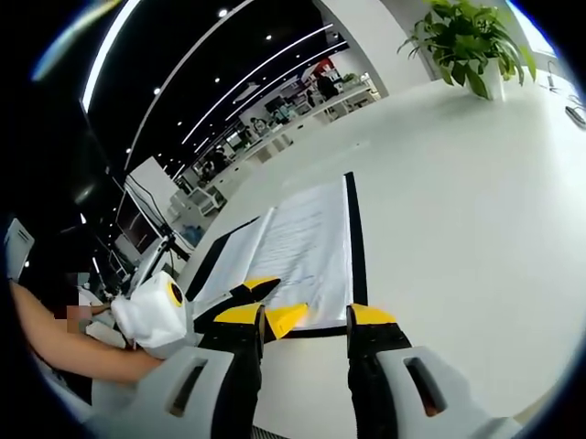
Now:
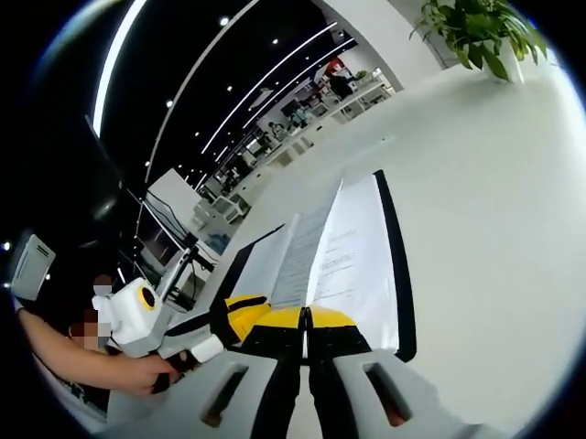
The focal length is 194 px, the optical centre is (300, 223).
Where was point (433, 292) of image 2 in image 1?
[385, 279]
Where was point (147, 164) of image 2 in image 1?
[128, 151]
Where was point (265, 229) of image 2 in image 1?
[240, 220]
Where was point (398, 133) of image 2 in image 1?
[373, 139]
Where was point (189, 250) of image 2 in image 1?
[167, 238]
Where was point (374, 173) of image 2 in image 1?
[345, 174]
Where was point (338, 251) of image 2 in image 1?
[304, 241]
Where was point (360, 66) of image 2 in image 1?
[349, 68]
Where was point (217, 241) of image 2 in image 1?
[191, 233]
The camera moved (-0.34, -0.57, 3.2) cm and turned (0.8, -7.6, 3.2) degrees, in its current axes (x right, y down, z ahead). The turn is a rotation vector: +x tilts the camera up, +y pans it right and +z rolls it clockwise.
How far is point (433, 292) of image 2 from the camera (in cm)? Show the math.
Match in image 1: (385, 279)
Lens distortion: too large to triangulate
Estimated depth ≈ 13.1 cm
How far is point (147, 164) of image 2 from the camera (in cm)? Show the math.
Match in image 1: (128, 151)
Lens distortion: too large to triangulate
Estimated depth ≈ 293.6 cm
